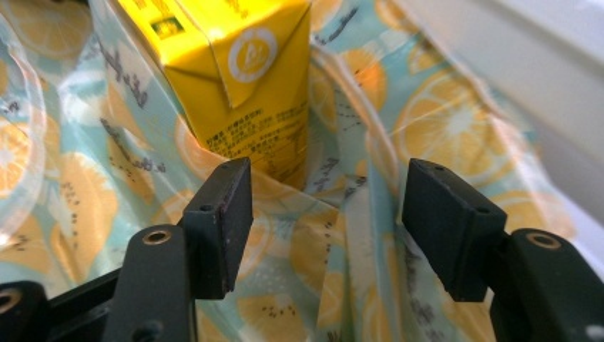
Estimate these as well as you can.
The surface at (533,94) has a depth from the camera of 13.7 cm.
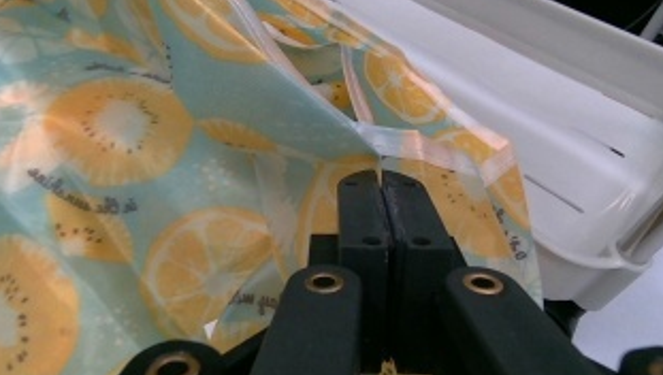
The surface at (45,20) has a depth from the camera of 21.3 cm.
